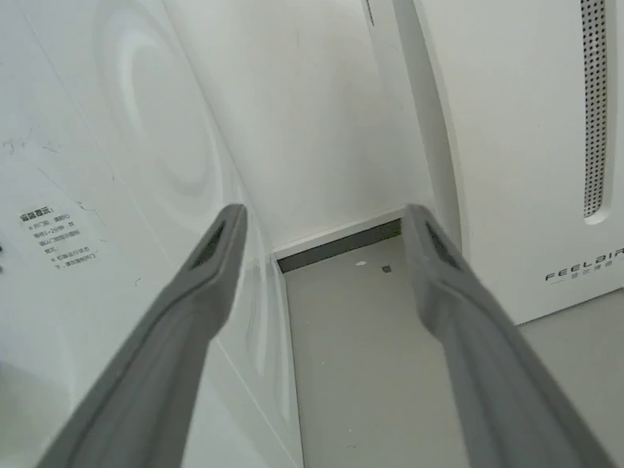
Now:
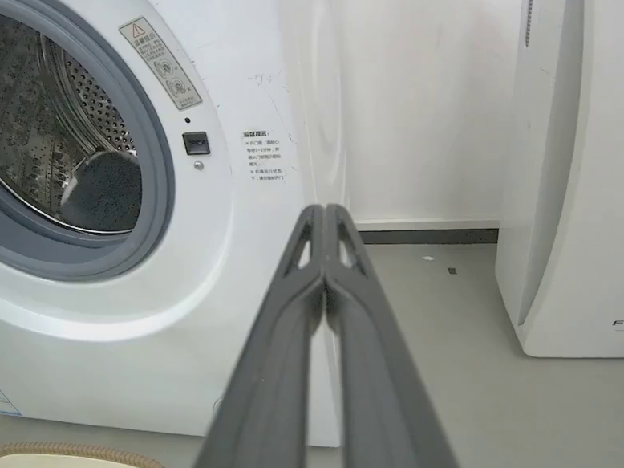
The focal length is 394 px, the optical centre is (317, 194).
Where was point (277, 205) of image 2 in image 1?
[104, 289]
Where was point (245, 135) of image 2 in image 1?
[24, 218]
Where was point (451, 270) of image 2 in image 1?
[385, 268]
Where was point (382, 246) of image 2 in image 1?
[312, 265]
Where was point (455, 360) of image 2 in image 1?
[410, 365]
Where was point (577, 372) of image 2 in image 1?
[530, 337]
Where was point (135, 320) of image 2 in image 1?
[11, 464]
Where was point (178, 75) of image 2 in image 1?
out of view
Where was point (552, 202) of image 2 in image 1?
[445, 177]
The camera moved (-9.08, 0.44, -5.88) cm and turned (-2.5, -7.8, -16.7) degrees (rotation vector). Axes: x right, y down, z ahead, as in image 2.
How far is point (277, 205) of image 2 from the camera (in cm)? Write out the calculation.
Match in image 1: (104, 289)
Lens distortion: small
Corrected for the turn = (104, 289) rotated by (2.5, 7.8, 16.7) degrees = (155, 213)
Disparity in x = 155 − 277 = -122 px
Pixels from centre = 155 − 317 = -162 px
Depth = (focal length × move right − pixels from centre × move ahead) / disparity = (394 × (-9.08) − (-162) × (-5.88)) / (-122) = (-3577.52 − 952.56) / (-122) = -4530.08 / (-122) = 37.1 cm
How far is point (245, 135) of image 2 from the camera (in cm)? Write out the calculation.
Match in image 1: (24, 218)
Lens distortion: small
Corrected for the turn = (24, 218) rotated by (2.5, 7.8, 16.7) degrees = (106, 129)
Disparity in x = 106 − 245 = -139 px
Pixels from centre = 106 − 317 = -211 px
Depth = (focal length × move right − pixels from centre × move ahead) / disparity = (394 × (-9.08) − (-211) × (-5.88)) / (-139) = (-3577.52 − 1240.68) / (-139) = -4818.2 / (-139) = 34.7 cm
